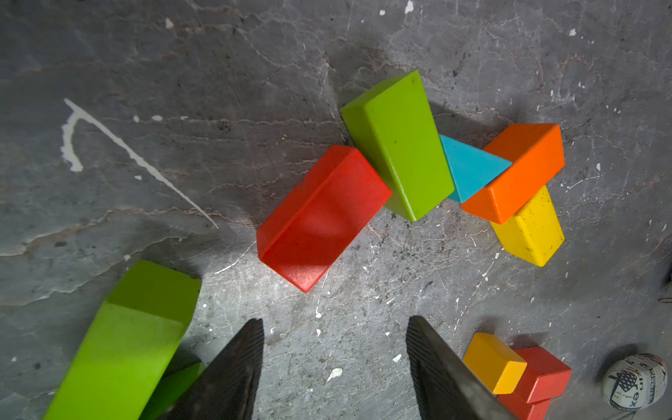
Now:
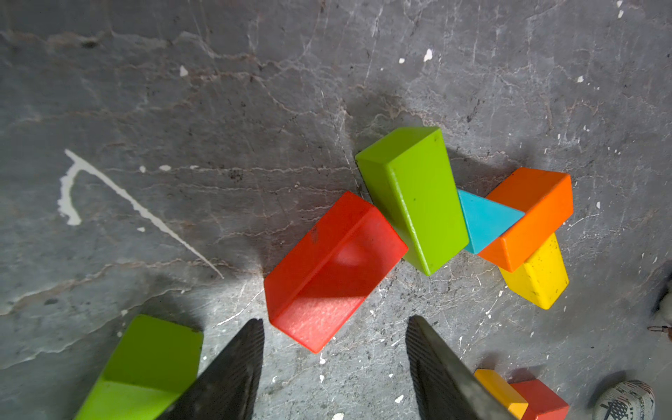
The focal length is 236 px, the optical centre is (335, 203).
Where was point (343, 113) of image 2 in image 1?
[326, 65]
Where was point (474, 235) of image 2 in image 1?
[460, 183]
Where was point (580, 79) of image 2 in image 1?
[572, 32]
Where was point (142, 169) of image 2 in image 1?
[136, 119]
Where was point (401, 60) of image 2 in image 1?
[382, 12]
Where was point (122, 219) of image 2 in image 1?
[120, 167]
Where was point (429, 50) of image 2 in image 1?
[410, 2]
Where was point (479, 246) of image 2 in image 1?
[465, 195]
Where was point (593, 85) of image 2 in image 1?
[587, 39]
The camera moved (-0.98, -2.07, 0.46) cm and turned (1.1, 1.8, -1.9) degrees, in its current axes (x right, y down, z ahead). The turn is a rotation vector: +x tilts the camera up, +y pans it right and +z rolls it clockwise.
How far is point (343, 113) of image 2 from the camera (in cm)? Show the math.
In image 1: (326, 65)
Lens distortion: small, but non-square pixels can throw off triangulation
Estimated depth ≈ 11.0 cm
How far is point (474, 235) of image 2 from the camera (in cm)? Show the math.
In image 1: (460, 183)
Lens distortion: small
Corrected for the turn = (460, 183) rotated by (-1.1, -1.8, 1.9) degrees = (451, 192)
Parallax in y = 192 - 235 = -43 px
Pixels from centre = 192 - 203 = -11 px
Depth = (focal length * move down - pixels from centre * move ahead) / parallax = (236 * (-2.07) - (-11) * 0.46) / (-43) = (-488.52 - (-5.06)) / (-43) = -483.46 / (-43) = 11.2 cm
